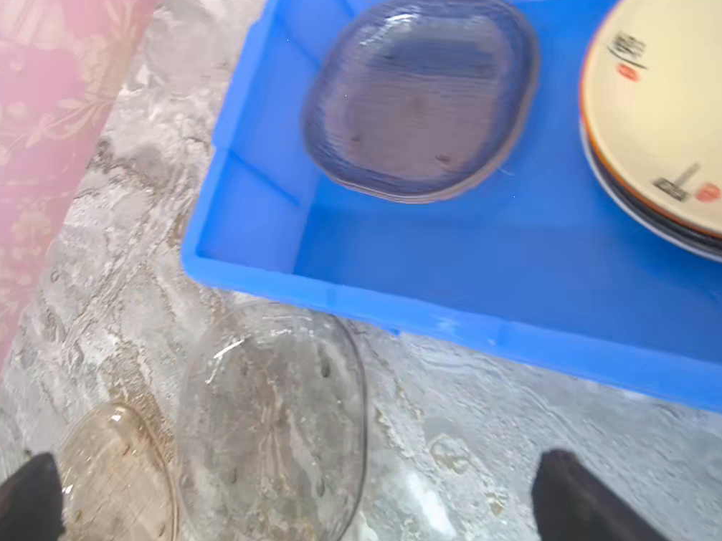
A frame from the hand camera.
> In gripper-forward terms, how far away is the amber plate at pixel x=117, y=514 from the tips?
0.163 metres
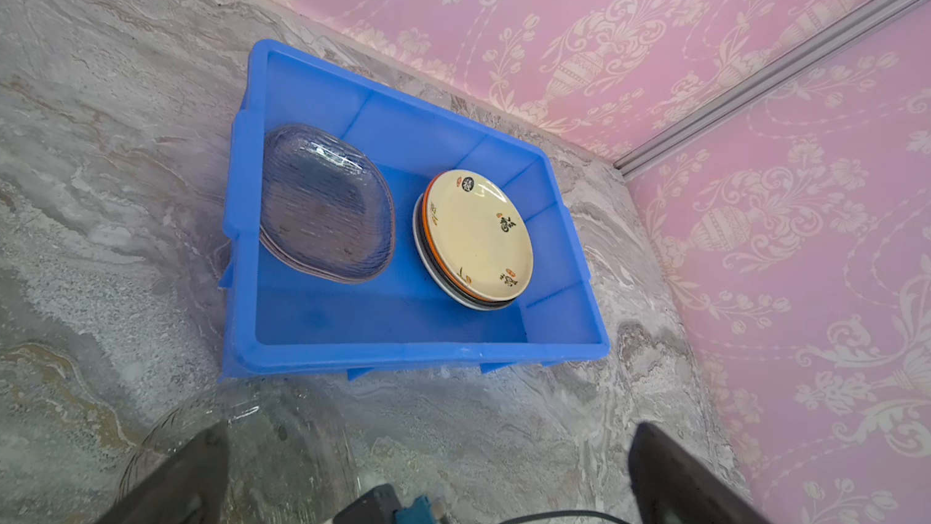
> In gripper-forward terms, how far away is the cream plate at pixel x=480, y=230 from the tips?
0.367 metres
